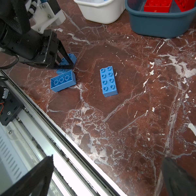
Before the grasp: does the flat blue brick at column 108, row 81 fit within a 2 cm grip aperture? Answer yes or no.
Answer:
no
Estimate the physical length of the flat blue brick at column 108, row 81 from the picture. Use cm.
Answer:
6.7 cm
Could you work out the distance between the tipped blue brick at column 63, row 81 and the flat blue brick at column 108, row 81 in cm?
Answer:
12.3 cm
